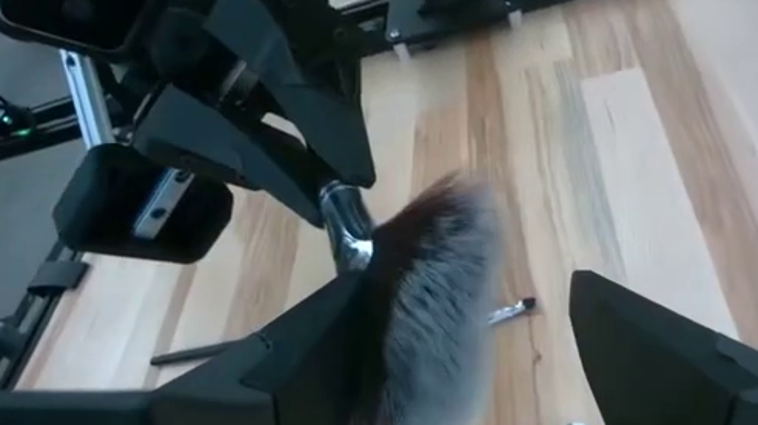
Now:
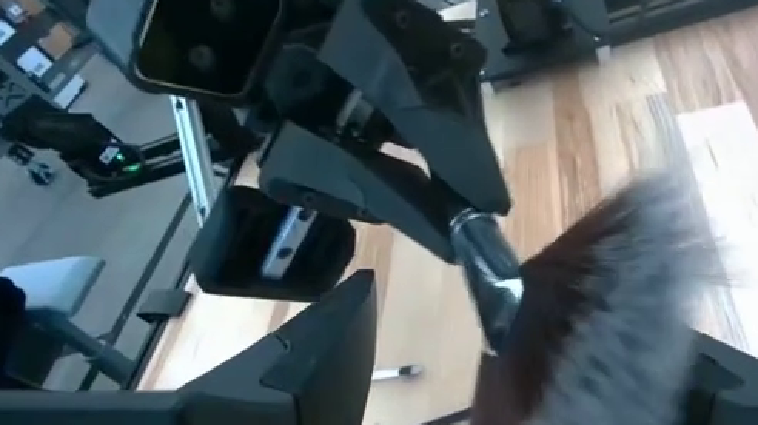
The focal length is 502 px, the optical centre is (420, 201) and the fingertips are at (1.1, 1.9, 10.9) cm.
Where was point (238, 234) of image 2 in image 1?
[109, 192]
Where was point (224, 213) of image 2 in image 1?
[93, 169]
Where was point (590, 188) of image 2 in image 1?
[497, 150]
